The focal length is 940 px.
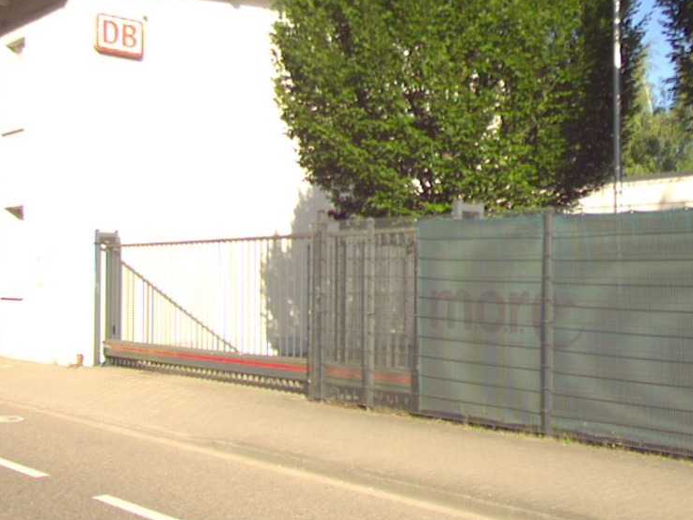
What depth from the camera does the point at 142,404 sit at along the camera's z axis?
468 inches

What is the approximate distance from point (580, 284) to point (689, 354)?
4.02 feet

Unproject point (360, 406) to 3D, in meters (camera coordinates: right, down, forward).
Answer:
(0.19, 1.67, 11.01)

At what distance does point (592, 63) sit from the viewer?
9.76 m

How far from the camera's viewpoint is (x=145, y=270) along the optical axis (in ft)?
55.1

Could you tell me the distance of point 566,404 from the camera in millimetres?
8362

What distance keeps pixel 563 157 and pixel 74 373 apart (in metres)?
8.78

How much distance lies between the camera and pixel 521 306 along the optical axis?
28.6ft

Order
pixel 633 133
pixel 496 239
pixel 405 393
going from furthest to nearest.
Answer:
pixel 633 133
pixel 405 393
pixel 496 239

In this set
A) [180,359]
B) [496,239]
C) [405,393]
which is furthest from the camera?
[180,359]

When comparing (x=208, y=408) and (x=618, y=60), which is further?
(x=208, y=408)

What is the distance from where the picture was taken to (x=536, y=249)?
863 centimetres

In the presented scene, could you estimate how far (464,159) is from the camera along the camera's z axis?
32.5 feet

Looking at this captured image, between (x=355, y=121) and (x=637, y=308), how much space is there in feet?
12.2

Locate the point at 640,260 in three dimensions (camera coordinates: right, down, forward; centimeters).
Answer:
(249, 1, 771)

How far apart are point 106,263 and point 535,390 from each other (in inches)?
375

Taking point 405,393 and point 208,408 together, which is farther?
point 208,408

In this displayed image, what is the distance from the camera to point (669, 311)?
24.8 feet

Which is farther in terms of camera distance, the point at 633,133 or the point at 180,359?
the point at 180,359

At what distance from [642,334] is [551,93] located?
131 inches

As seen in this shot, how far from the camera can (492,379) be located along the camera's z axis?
897 cm

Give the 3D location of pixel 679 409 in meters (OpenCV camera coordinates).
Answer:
(2.74, 1.19, 7.45)

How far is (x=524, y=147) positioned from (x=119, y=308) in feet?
28.9
